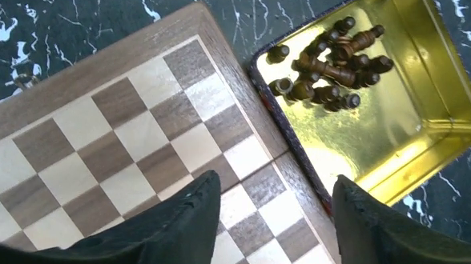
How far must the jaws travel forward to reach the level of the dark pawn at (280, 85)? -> 13.8 cm.
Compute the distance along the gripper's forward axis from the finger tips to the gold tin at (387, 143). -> 13.8 cm.
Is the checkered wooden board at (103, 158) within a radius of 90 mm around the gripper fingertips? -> No.
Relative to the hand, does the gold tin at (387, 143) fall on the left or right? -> Right.
